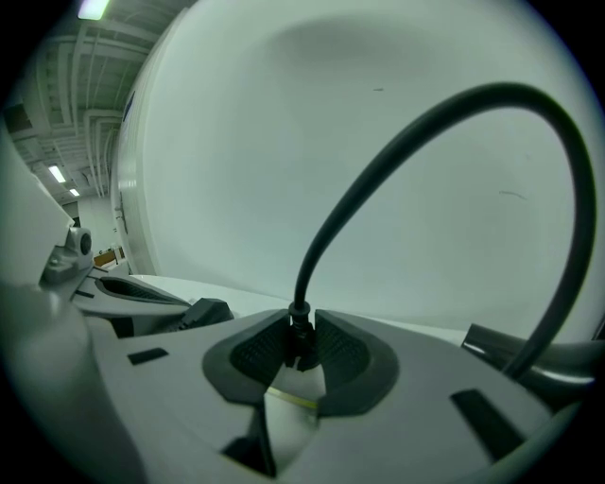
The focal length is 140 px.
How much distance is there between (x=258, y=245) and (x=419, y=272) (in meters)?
0.187

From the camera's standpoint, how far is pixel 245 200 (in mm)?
160

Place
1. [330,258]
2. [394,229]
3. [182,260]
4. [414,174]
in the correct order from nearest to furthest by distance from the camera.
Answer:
[414,174]
[394,229]
[330,258]
[182,260]

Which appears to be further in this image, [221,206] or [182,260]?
[182,260]

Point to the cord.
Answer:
(492,91)

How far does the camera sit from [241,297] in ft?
0.665

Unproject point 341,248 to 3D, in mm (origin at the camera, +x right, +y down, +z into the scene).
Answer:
(38, 11, 142)

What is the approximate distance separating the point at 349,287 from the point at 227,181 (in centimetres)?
19.6

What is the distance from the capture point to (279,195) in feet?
0.474

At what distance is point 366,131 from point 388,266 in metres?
0.126

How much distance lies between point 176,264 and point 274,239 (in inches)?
12.52

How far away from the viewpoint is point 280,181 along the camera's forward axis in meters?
0.139

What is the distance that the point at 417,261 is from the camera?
0.118 m

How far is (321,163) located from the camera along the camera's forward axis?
0.393 feet

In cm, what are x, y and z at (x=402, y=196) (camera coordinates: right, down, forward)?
(8.4, -3.6, 10.6)

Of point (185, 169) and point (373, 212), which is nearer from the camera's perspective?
point (373, 212)

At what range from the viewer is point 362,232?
0.129 metres

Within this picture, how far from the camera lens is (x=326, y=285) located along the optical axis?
0.163m
